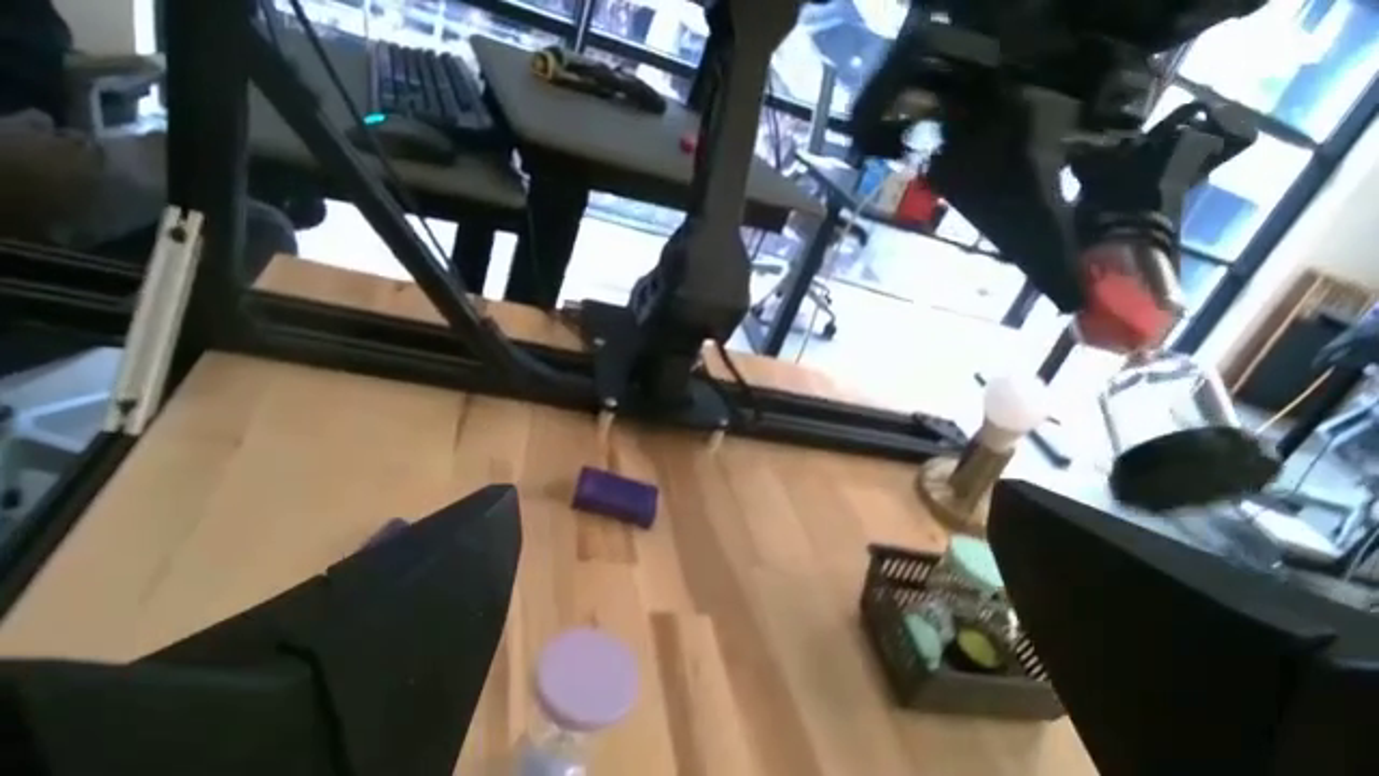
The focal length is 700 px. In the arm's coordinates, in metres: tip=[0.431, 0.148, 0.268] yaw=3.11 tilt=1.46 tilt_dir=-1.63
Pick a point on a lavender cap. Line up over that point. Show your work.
Lavender cap: at (587, 680)
Spot straight below the gripper: below the picture
Offset right in the picture ≈ -0.012 m
Offset up in the picture ≈ 0.107 m
Picture right, in the arm's axes = (cos(yaw), sin(yaw)) = (cos(3.11), sin(3.11)) = (-1.000, 0.032)
Picture up, in the arm's axes = (-sin(yaw), cos(yaw)) = (-0.032, -1.000)
Move = offset right · picture right + offset up · picture up = -0.012 · (-1.000, 0.032) + 0.107 · (-0.032, -1.000) = (0.009, -0.107) m
New position = tip + move = (0.431, 0.148) + (0.009, -0.107) = (0.440, 0.041) m
Length of the move = √(0.009² + (-0.107)²) = 0.107 m
Lined up before the move (within 0.02 m)? 0.107 ≥ 0.02, so no
